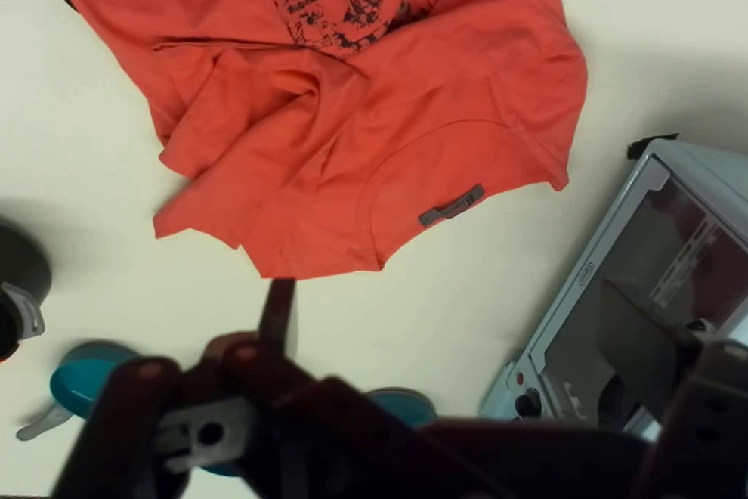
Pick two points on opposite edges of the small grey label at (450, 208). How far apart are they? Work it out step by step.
True span ~ 6.5 cm
Opposite edges: (422, 224), (484, 191)
Span in the image = sqrt((484 - 422)**2 + (224 - 191)**2) = 70 px
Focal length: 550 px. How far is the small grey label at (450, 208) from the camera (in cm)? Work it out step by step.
Depth = focal length * true span / span in the image = 550 * 6.5 / 70 = 51.1 cm
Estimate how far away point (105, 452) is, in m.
0.09
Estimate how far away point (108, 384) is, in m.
0.10
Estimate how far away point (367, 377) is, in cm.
67.9
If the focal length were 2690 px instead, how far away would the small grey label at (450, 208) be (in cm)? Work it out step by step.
Depth = focal length * true span / span in the image = 2690 * 6.5 / 70 = 249.8 cm
